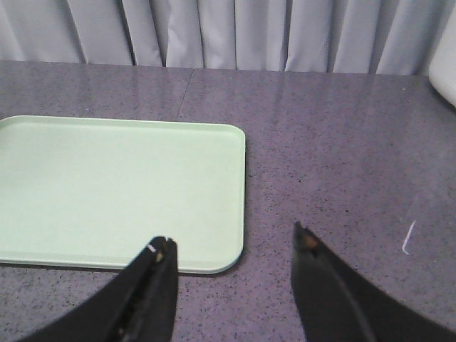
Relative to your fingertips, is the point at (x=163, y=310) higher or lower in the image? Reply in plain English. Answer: In the image, the point at (x=163, y=310) appears lower than the fingertips.
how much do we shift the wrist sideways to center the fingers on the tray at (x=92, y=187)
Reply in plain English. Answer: Around 0.167 m left.
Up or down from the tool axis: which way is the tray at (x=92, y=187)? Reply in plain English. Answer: Move down.
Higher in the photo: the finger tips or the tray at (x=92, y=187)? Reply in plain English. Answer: In the photo, the tray at (x=92, y=187) appears higher than the finger tips.
